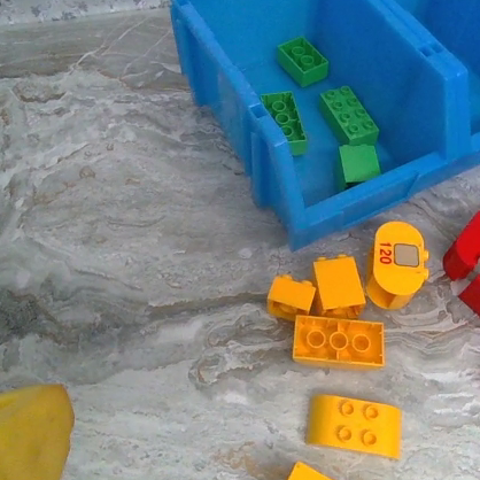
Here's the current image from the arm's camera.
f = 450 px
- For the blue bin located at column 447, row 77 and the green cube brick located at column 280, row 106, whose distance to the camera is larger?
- The green cube brick
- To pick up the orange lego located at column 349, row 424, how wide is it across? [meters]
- 0.031 meters
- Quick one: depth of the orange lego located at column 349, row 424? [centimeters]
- 29.5 centimeters
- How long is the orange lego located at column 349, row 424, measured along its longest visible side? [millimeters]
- 61 millimeters
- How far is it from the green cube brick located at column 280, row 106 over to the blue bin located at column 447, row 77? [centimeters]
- 15.9 centimeters
